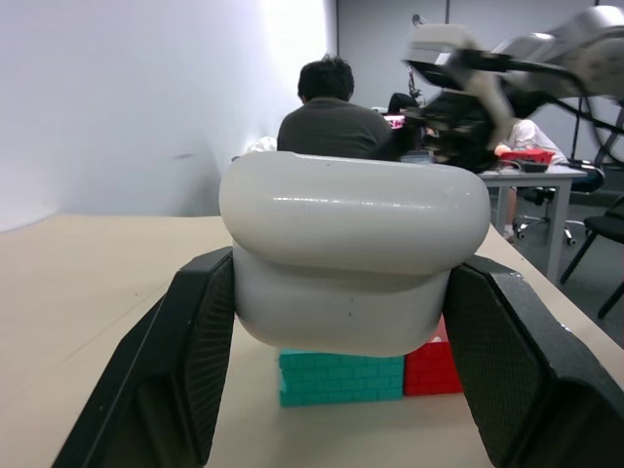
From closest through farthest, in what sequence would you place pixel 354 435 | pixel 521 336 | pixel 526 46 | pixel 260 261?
pixel 521 336
pixel 260 261
pixel 354 435
pixel 526 46

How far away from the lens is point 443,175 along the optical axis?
79mm

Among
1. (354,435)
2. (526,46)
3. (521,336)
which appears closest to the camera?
(521,336)

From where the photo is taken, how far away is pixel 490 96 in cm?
30.4

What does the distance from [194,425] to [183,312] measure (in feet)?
0.06

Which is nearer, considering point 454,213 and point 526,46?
point 454,213

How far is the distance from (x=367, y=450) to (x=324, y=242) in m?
0.16

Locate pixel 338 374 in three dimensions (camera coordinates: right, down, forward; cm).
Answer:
(1.8, 8.1, 21.9)

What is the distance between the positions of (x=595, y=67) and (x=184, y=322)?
1.184ft

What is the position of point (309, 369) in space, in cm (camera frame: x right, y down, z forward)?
(0.1, 7.7, 21.6)

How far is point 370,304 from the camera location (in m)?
0.08

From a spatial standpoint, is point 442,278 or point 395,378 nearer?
point 442,278

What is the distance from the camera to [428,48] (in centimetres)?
27.9

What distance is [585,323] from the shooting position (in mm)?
314

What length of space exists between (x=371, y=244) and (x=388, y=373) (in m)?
0.17

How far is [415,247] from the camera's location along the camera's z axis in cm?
7.4

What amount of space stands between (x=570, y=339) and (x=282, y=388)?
18.4 centimetres

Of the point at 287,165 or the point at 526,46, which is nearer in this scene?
the point at 287,165

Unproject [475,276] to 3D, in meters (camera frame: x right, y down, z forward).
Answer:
(0.035, 0.009, 0.078)

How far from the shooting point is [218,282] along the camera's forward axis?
80mm

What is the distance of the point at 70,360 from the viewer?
0.927 feet

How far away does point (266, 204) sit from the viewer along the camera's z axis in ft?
0.24

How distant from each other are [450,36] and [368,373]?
0.24 metres
